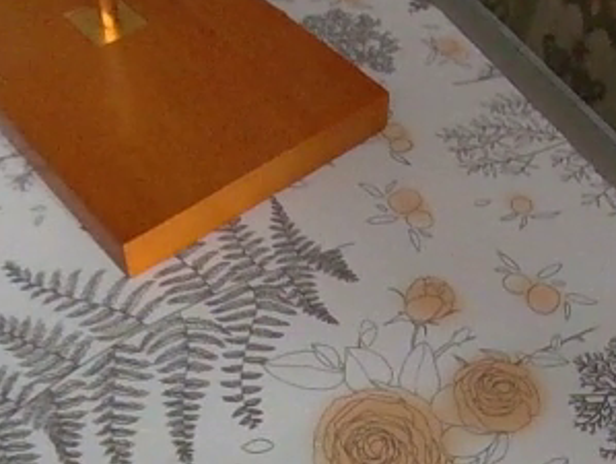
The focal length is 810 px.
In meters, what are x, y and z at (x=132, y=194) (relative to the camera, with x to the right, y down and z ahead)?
(-0.059, -0.012, 0.274)

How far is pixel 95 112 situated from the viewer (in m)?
0.299

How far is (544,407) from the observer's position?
0.810ft

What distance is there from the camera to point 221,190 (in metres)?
0.277

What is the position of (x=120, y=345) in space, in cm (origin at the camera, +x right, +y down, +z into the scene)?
(-6.0, 3.6, 25.5)

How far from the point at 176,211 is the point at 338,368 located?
0.075 m

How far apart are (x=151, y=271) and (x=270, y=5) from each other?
13.3cm

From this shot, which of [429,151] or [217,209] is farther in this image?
[429,151]

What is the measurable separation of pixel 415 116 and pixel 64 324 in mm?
162

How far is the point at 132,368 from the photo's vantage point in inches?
9.82

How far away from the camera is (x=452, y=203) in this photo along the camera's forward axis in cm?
30.1

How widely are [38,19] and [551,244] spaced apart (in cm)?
22.1

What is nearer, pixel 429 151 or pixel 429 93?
pixel 429 151

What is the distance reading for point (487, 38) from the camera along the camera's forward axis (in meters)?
0.395

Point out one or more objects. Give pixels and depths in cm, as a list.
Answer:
- smooth orange-brown board (124, 54): 32.1 cm

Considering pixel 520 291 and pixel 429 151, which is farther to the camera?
pixel 429 151

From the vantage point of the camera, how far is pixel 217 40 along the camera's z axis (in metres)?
0.327

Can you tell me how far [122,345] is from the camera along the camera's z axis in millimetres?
255
